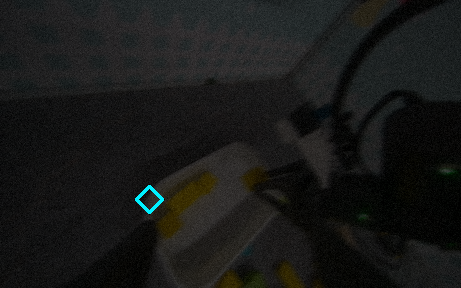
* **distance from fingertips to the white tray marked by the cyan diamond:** 0.194 metres
